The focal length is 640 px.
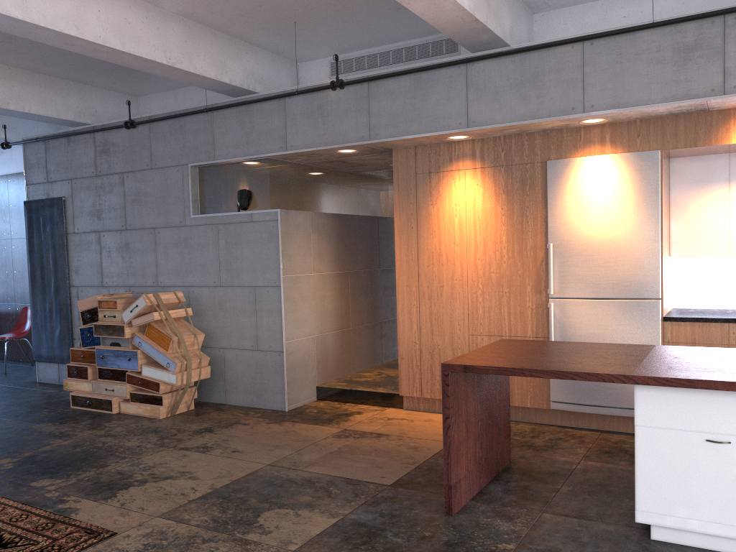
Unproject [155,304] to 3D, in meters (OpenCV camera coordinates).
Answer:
(-2.51, 0.15, 6.66)

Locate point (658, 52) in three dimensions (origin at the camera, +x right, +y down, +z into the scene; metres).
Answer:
(2.00, -1.80, 4.82)

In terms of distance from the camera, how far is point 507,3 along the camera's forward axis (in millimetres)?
5601

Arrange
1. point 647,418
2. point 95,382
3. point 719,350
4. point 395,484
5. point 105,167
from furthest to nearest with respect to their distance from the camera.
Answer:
point 105,167, point 95,382, point 395,484, point 719,350, point 647,418

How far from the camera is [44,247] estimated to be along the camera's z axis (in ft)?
28.0

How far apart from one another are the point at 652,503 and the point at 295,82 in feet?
20.1

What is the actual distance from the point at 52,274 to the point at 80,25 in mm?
4353

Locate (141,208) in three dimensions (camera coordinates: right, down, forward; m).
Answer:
(-3.05, -0.98, 7.65)

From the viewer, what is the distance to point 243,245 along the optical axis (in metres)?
6.92

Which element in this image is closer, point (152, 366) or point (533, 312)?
point (533, 312)

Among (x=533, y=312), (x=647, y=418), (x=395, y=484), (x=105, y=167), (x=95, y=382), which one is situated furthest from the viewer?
(x=105, y=167)

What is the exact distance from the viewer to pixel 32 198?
341 inches

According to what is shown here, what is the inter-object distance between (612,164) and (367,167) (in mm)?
3323

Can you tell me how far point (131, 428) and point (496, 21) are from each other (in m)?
5.09

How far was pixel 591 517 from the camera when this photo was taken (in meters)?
3.90

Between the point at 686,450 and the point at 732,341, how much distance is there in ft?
7.02

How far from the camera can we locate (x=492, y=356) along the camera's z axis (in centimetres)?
412

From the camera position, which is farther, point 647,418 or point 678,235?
point 678,235

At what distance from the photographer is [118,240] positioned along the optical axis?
789 centimetres

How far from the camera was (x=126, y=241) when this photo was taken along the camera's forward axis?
7818mm

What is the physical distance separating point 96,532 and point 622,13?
5.98 metres

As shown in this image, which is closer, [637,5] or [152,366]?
[637,5]

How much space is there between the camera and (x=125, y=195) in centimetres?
778
